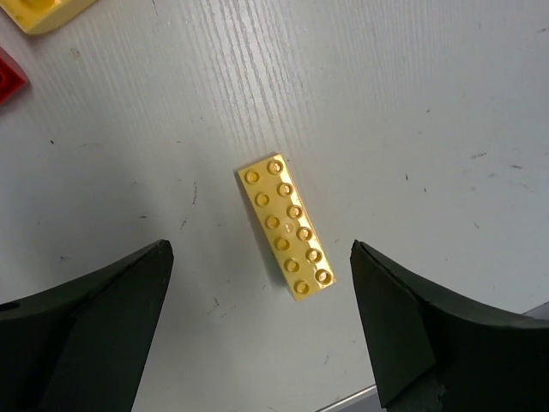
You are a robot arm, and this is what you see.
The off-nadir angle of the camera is 22 deg.
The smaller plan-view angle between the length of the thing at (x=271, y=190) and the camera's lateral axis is 69 deg.
